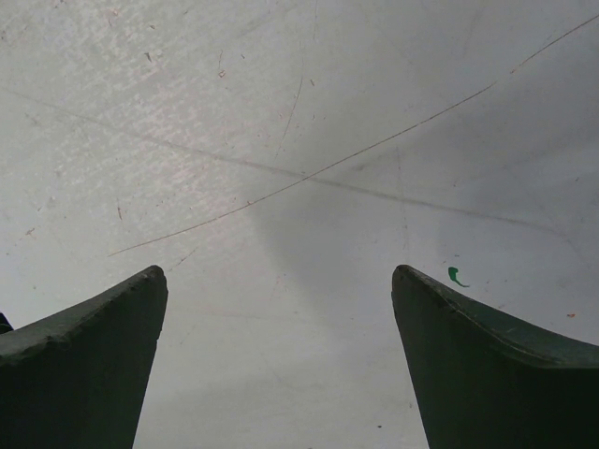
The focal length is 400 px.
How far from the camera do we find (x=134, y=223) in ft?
0.645

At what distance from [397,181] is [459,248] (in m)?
0.040

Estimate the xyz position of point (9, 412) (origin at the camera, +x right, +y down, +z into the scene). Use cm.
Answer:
(-4.7, 3.0, 6.2)

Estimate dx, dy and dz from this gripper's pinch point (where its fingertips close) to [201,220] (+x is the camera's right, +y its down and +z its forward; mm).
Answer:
(-38, -20, 41)

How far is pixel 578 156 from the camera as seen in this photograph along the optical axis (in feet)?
0.511

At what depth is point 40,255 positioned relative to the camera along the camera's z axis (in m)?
0.214

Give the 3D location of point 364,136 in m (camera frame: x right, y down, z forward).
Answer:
(0.026, -0.036, 0.165)

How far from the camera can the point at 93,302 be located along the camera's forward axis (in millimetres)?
103

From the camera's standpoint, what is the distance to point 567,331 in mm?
183

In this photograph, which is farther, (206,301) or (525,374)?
(206,301)

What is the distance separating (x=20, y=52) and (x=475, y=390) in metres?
0.216

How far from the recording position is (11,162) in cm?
19.4

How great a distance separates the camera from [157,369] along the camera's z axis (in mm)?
231

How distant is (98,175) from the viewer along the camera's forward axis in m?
0.190

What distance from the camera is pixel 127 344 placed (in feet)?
0.358

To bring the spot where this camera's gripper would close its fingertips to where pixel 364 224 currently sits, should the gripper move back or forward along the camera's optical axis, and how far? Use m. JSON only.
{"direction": "forward", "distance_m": 0.030}

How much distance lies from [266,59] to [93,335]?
0.391ft

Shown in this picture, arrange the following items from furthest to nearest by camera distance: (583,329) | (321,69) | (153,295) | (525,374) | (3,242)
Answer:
(3,242), (583,329), (321,69), (153,295), (525,374)

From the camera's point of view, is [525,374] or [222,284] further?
[222,284]

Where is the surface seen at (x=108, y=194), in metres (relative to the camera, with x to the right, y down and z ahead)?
(-0.094, -0.015, 0.193)

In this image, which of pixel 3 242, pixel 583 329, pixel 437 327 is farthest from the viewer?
pixel 3 242

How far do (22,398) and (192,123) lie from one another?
0.429 feet

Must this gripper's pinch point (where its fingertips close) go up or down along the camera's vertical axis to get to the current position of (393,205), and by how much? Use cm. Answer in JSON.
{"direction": "up", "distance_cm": 2.6}

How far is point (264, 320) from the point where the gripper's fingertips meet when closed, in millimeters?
66

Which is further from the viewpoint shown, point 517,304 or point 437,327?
point 517,304

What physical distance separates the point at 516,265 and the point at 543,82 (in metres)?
0.074

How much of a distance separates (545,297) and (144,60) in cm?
20.0
